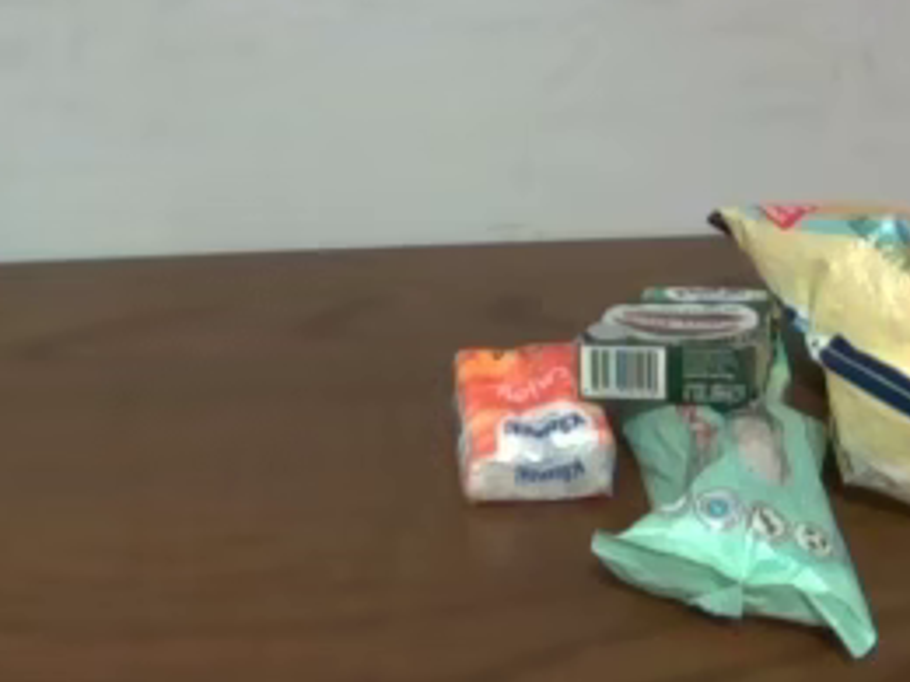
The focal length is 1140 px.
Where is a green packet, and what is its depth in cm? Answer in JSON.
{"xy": [733, 550], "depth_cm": 33.8}
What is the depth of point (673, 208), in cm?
60.5
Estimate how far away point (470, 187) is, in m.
0.596
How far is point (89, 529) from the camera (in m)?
0.412
